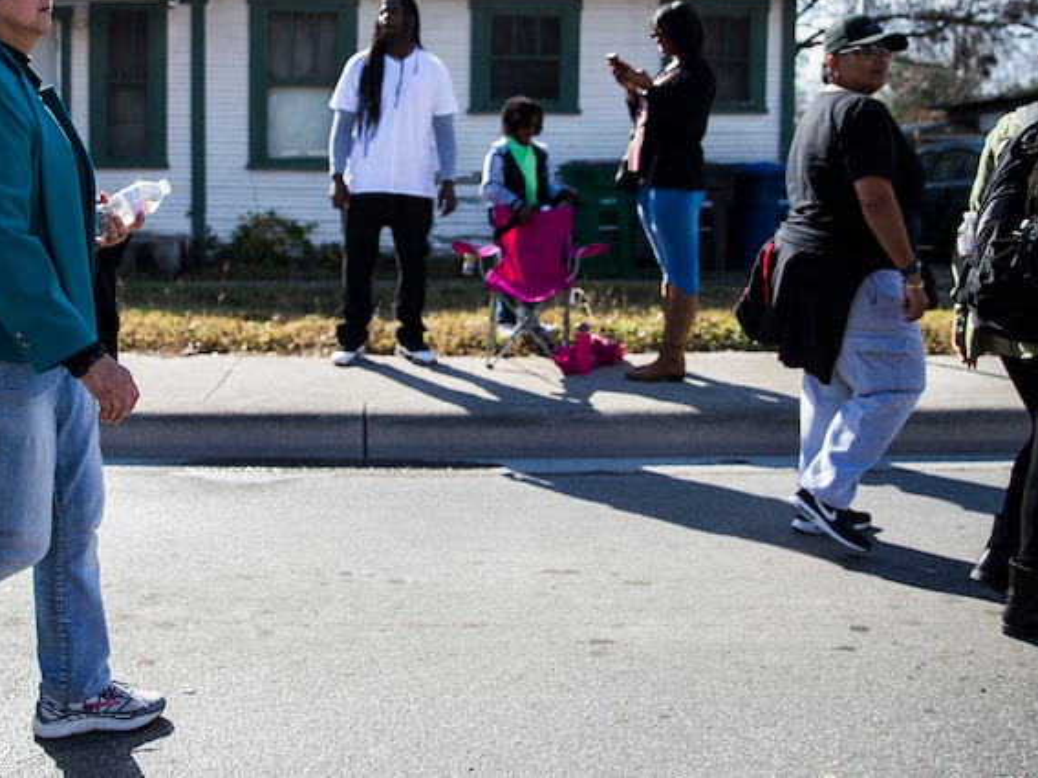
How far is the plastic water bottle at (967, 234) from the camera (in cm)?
394.5
